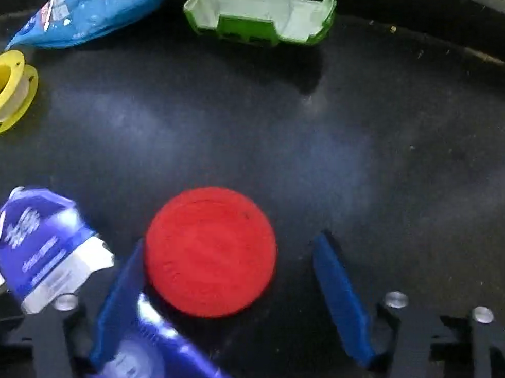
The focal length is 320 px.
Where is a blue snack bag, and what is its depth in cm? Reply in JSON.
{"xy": [96, 12], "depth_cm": 16.8}
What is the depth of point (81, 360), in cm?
6.1
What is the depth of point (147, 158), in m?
0.148
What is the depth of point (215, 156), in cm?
14.5
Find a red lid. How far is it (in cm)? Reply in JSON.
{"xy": [212, 250], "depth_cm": 11.1}
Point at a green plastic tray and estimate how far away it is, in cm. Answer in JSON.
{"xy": [261, 15], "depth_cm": 14.9}
